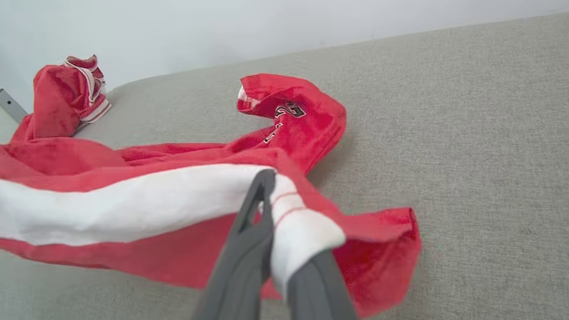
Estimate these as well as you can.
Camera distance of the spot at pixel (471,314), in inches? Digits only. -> 8.2
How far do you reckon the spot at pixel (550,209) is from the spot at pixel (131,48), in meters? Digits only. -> 0.907
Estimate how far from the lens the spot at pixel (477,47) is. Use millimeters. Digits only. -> 369
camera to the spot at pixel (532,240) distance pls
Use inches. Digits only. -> 8.6
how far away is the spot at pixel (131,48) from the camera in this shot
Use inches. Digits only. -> 34.1
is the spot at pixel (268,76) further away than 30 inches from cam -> No.
